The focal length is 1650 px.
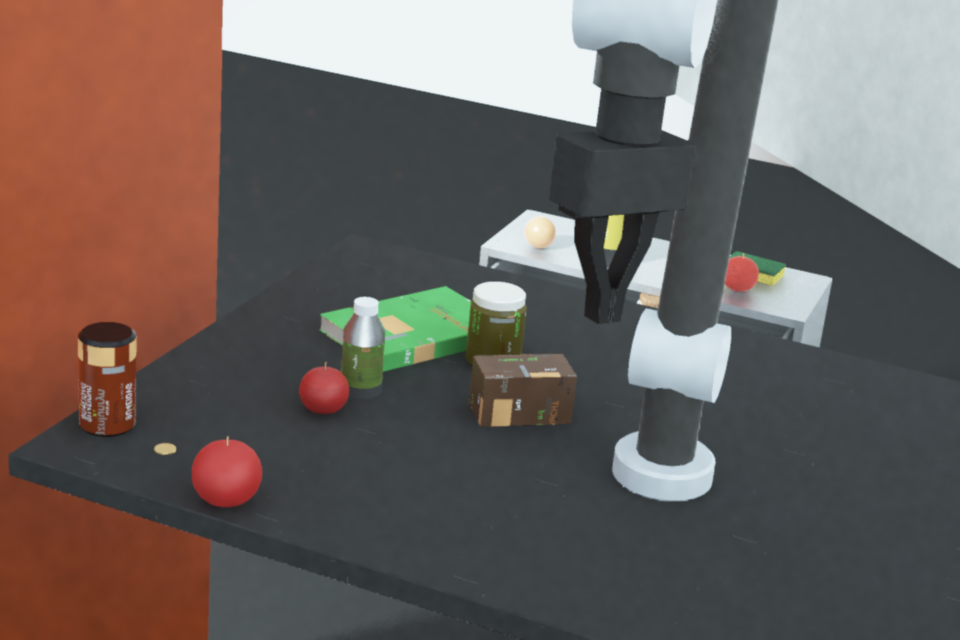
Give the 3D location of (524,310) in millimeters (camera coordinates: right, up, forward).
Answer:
(58, 12, 2162)

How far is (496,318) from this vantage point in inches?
84.23

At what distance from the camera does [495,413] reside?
2.030 meters

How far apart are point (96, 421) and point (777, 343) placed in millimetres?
976

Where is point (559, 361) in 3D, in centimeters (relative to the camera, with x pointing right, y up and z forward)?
(10.0, -5.2, 206.8)

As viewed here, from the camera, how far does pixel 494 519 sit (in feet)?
6.016

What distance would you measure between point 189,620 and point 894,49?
3.607 meters

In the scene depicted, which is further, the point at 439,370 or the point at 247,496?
the point at 439,370

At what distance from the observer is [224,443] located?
1.794 m

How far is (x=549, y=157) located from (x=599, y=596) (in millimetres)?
4470

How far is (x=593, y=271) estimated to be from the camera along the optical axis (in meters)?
1.383

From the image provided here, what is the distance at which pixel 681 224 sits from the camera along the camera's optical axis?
183.7 cm

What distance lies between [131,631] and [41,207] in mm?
850

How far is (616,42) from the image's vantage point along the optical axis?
4.298 feet

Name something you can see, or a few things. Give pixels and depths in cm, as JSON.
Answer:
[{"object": "jar", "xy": [496, 320], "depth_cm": 214.1}, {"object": "book", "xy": [413, 326], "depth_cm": 223.4}]

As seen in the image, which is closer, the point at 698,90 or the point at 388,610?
the point at 698,90

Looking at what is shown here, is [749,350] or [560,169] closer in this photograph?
[560,169]

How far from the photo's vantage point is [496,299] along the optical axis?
7.017ft
